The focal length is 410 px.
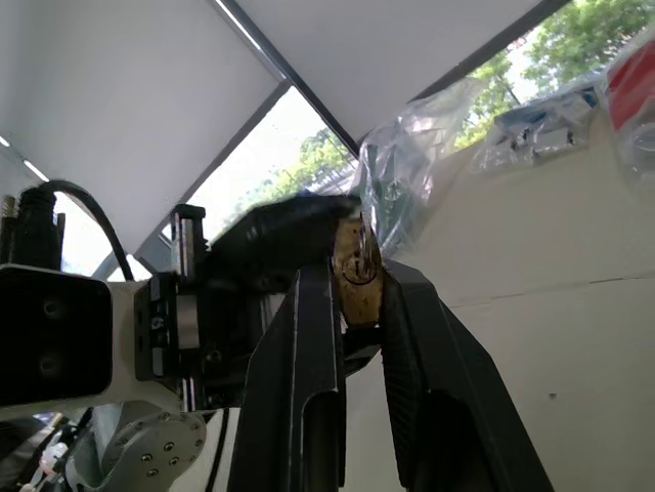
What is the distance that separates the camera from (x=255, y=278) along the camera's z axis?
0.505 feet

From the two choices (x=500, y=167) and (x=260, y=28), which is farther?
(x=260, y=28)

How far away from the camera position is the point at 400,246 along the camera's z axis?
0.544 metres

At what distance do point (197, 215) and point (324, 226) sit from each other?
59 mm

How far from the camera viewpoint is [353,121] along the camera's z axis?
3.134 feet

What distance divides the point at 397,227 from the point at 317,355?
1.616ft

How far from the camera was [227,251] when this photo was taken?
0.148 m

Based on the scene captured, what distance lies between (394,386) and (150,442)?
0.178m

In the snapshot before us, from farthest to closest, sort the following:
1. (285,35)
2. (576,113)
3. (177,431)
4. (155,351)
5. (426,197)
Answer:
(285,35) > (426,197) > (576,113) > (177,431) > (155,351)

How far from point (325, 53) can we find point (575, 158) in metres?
0.628

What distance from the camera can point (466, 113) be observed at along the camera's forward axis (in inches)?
21.95

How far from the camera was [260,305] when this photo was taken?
16.5cm

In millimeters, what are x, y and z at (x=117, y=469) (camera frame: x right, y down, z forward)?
(-103, 112, 200)

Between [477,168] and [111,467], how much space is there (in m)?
0.471

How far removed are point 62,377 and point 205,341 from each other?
0.048 metres

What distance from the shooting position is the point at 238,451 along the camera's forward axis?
56 mm

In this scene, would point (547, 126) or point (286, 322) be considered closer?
point (286, 322)

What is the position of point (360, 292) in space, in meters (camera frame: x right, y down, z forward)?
(0.008, 0.010, 0.087)

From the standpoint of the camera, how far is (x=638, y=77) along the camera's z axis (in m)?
0.343

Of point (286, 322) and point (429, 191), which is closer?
point (286, 322)

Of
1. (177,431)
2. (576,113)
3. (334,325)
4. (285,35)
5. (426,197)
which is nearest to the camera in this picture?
(334,325)

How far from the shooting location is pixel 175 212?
0.486 ft

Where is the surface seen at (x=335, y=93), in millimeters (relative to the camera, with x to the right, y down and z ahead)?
(28, -351, 930)
